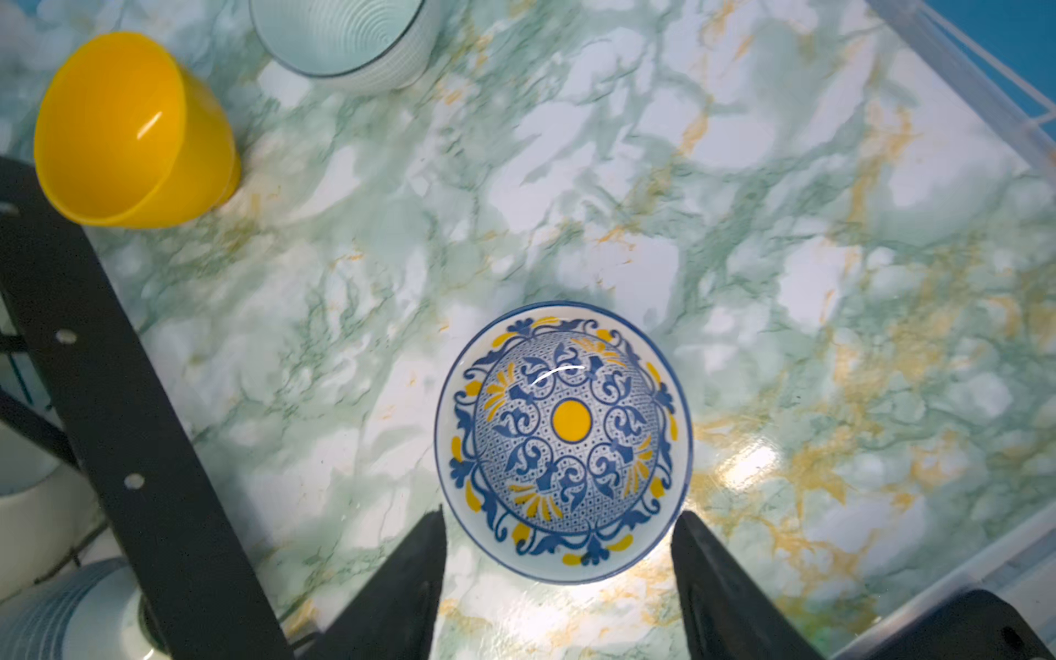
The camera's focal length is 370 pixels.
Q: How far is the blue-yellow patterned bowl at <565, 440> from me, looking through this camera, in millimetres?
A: roughly 215 millimetres
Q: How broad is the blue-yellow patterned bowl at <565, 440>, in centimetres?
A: roughly 12.1 centimetres
